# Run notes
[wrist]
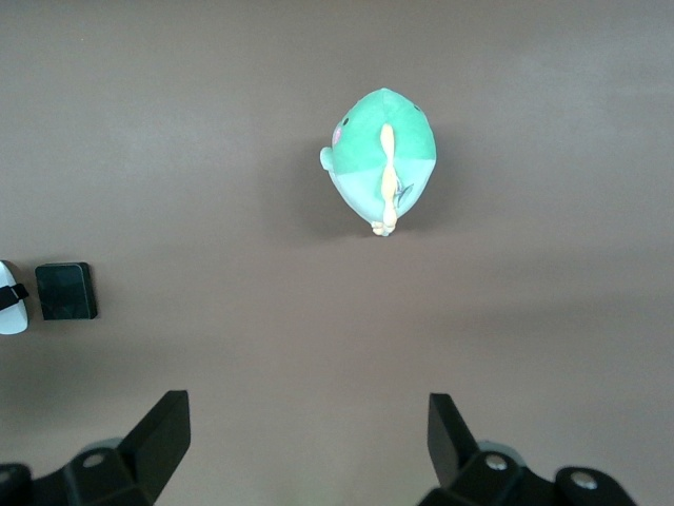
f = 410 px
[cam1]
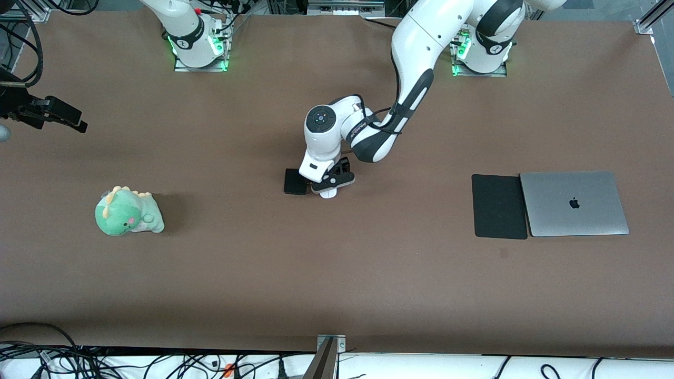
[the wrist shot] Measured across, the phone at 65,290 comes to 7.7 centimeters.
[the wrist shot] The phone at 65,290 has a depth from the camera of 58.5 centimeters.
